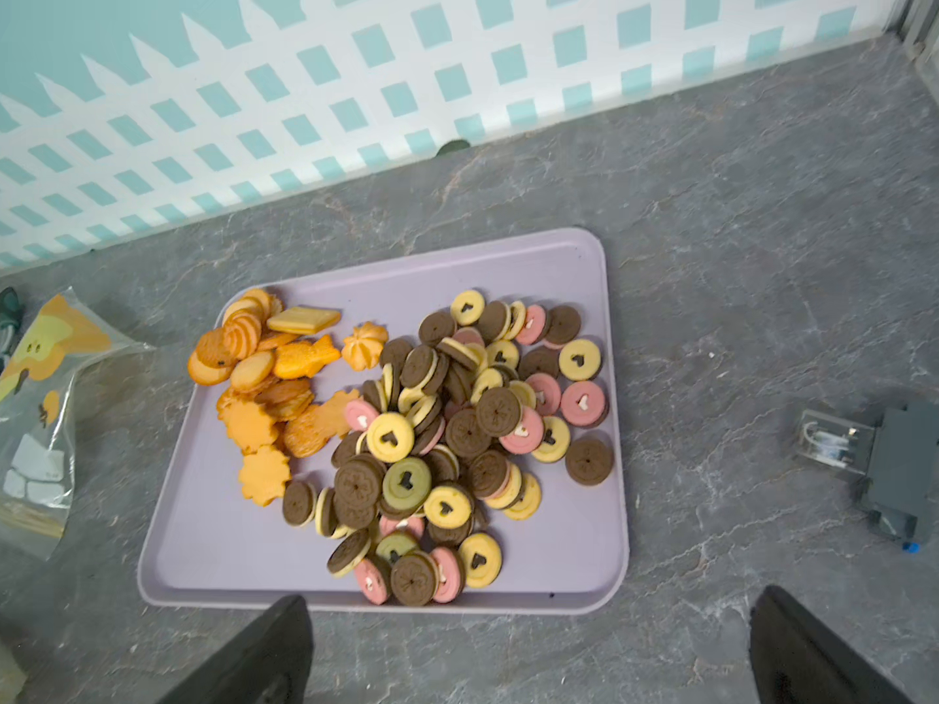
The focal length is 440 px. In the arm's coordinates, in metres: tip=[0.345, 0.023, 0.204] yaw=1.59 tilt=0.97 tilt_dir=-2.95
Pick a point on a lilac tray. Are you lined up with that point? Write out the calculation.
Lilac tray: at (223, 553)
Going straight down, the gripper lands at: (606, 629)
Gap right in the image ≈ -0.296 m
Gap up in the image ≈ 0.047 m
Image right, in the arm's axes = (cos(yaw), sin(yaw)) = (cos(1.59), sin(1.59)) = (-0.019, 1.000)
Image up, in the arm's axes = (-sin(yaw), cos(yaw)) = (-1.000, -0.019)
Move = gap right × image right + gap up × image up = -0.296 × (-0.019, 1.000) + 0.047 × (-1.000, -0.019) = (-0.041, -0.297) m
Goal = tip + move = (0.345, 0.023) + (-0.041, -0.297) = (0.304, -0.274) m
Distance to move = √((-0.041)² + (-0.297)²) = 0.300 m
Lined up (within 0.02 m)? 0.300 ≥ 0.02, so no
